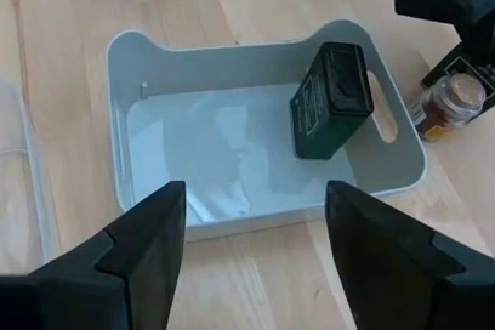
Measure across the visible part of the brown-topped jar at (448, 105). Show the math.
Physical size ≈ 4.0 cm
Opposite edges: (436, 84), (460, 126)
Apparent size = √((460 - 436)² + (126 - 84)²) = 48 px
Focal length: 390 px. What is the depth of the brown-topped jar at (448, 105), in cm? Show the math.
Distance from the camera = focal length × physical size / apparent size = 390 × 4.0 / 48 = 32.5 cm
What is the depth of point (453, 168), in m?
0.344
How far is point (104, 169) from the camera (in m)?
0.303
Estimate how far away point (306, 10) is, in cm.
41.0
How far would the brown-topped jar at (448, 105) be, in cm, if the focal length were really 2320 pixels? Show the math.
Distance from the camera = focal length × physical size / apparent size = 2320 × 4.0 / 48 = 193.3 cm
